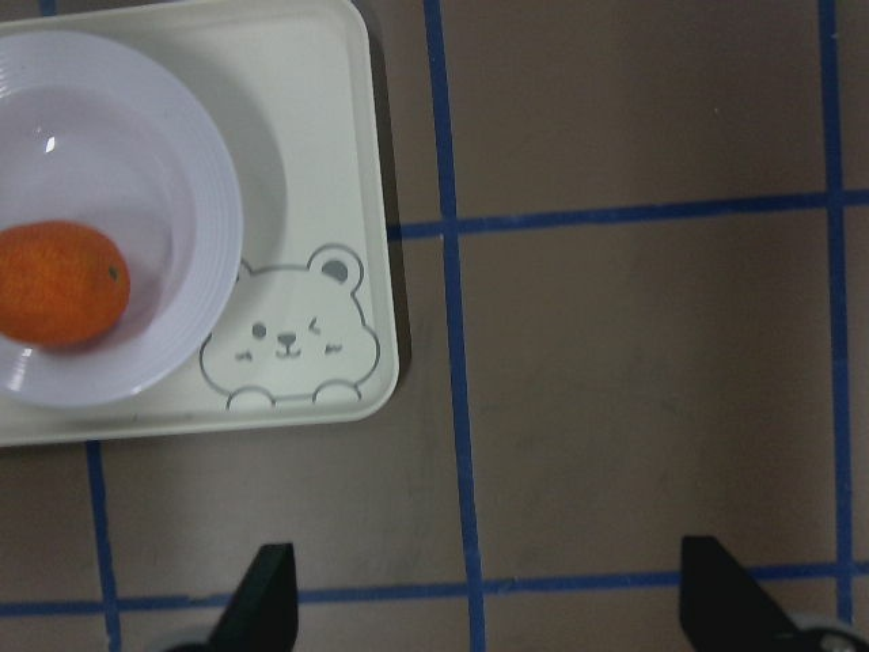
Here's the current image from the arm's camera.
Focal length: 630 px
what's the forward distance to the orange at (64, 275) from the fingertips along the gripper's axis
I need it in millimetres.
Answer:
Still 200 mm.
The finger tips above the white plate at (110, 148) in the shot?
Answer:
No.
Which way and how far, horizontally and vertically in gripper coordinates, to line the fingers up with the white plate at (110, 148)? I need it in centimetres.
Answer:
You'd move 21.7 cm to the left and 14.7 cm up.
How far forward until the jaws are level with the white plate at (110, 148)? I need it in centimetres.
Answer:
It's 24.6 cm.
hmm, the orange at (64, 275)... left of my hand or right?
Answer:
Looks like left.
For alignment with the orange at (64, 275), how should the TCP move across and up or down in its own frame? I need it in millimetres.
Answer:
The alignment correction needed for the orange at (64, 275) in the gripper's frame is 222 mm to the left and 69 mm up.
